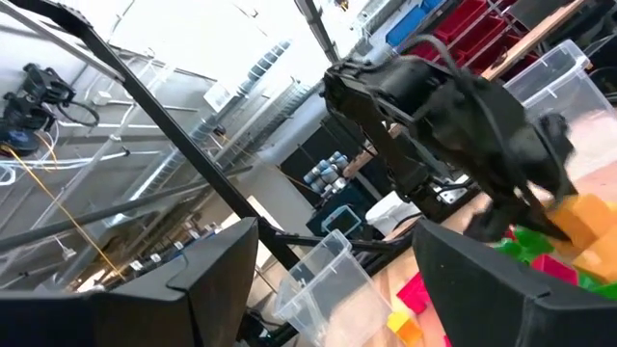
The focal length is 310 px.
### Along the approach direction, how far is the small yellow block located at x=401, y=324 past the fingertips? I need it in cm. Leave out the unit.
25.2

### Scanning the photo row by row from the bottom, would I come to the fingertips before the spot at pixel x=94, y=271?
no

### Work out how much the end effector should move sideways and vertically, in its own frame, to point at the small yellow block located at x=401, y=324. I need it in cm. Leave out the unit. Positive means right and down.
(+12.3, +30.8)

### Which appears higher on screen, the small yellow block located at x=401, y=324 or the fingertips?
the fingertips

